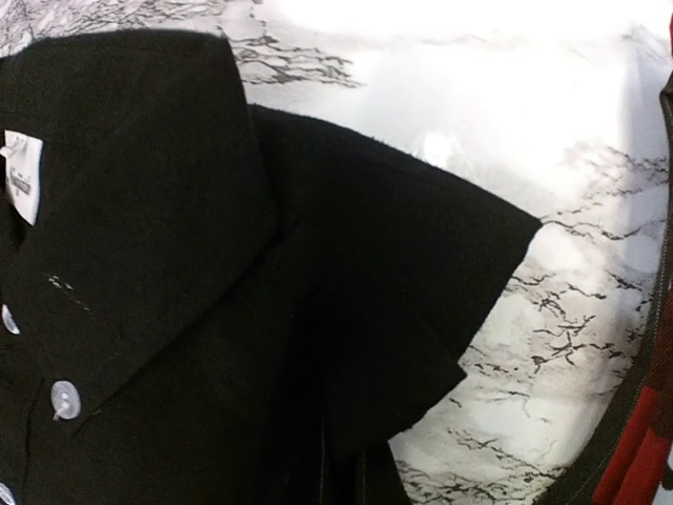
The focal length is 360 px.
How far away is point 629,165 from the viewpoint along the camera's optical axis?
0.093 meters

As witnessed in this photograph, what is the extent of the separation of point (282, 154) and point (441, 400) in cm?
8.9

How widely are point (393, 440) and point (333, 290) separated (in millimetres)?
53

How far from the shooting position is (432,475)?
101mm

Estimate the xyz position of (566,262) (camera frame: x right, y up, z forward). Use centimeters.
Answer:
(7.5, -0.4, 9.7)

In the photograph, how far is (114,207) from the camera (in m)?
0.085

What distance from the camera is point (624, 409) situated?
0.086 meters

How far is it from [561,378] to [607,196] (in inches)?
2.43

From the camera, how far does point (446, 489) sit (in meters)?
0.100

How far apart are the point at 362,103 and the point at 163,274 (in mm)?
79

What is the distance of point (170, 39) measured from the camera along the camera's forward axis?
0.091 meters

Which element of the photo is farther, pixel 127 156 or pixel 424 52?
pixel 424 52

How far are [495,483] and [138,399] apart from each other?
122 millimetres

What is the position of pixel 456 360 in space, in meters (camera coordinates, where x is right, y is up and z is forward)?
(0.038, -0.032, 0.099)

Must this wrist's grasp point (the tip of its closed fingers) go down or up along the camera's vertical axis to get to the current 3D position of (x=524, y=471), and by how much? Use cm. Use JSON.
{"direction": "down", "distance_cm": 2.4}

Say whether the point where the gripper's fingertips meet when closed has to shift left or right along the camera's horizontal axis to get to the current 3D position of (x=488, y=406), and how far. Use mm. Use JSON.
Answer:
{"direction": "right", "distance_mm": 49}

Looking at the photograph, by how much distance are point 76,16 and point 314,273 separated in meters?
0.194

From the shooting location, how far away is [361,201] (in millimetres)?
101

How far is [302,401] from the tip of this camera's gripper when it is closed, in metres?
0.013

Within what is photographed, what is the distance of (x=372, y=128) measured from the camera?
108 millimetres

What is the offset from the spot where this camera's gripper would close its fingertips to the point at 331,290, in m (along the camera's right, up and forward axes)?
(0.000, 0.040, 0.008)

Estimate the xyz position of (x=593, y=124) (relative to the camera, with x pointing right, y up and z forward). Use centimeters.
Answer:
(9.1, 4.3, 9.6)

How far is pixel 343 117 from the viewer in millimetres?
110
